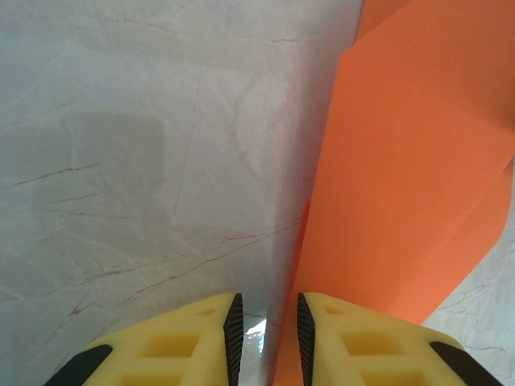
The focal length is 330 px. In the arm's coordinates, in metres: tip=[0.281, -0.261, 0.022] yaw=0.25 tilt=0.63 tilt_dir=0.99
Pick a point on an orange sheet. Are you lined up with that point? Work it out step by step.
Orange sheet: pixel (436, 106)
Where the gripper would land, going straight down: (260, 302)
Gap right in the picture ≈ 0.049 m
Gap up in the picture ≈ 0.057 m
Picture right, in the arm's axes = (cos(yaw), sin(yaw)) = (cos(0.25), sin(0.25)) = (0.969, 0.247)
Picture up, in the arm's axes = (-sin(yaw), cos(yaw)) = (-0.247, 0.969)
Move = gap right × picture right + gap up × picture up = 0.049 × (0.969, 0.247) + 0.057 × (-0.247, 0.969) = (0.033, 0.067) m
Target = tip + move = (0.281, -0.261) + (0.033, 0.067) = (0.314, -0.194) m
Length of the move = √(0.033² + 0.067²) = 0.075 m
Lined up (within 0.02 m)? 0.075 ≥ 0.02, so no
